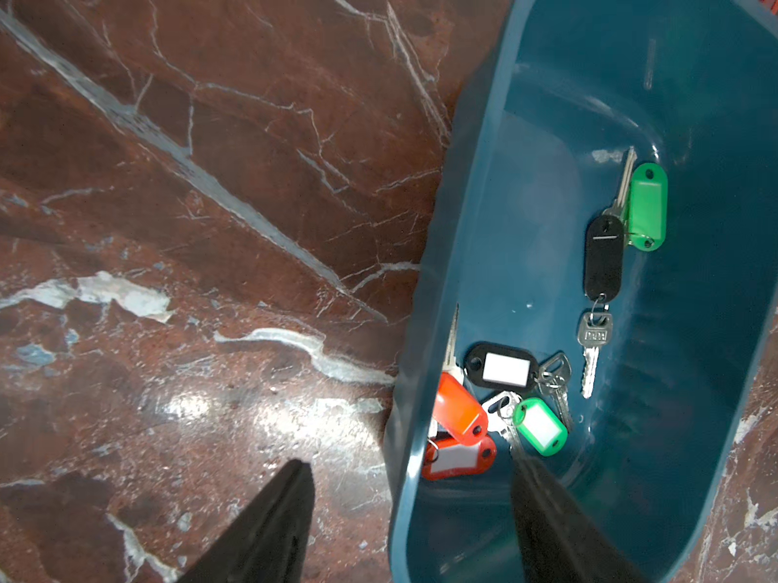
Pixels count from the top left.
Best lateral move for the gripper to line up with the green-tagged key @ (x=538, y=423): right.
As the camera sees it, getting the green-tagged key @ (x=538, y=423) to the black-tagged key @ (x=607, y=228) takes a move of 4 cm right, 11 cm up and 0 cm back.
